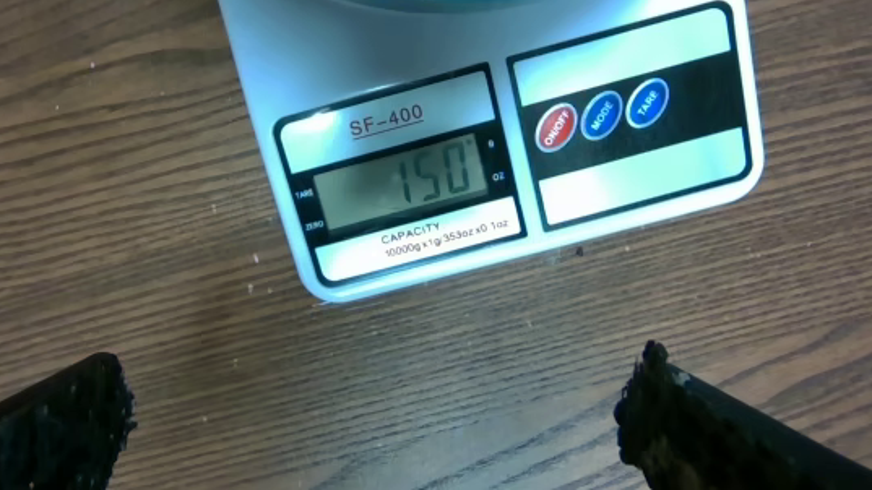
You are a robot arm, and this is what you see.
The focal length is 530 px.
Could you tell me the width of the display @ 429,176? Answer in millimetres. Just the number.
19
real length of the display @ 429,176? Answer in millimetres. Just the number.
52
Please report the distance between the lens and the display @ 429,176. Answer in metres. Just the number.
0.164
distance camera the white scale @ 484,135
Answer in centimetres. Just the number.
16.2
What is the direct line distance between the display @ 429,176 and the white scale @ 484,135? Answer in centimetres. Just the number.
2.1
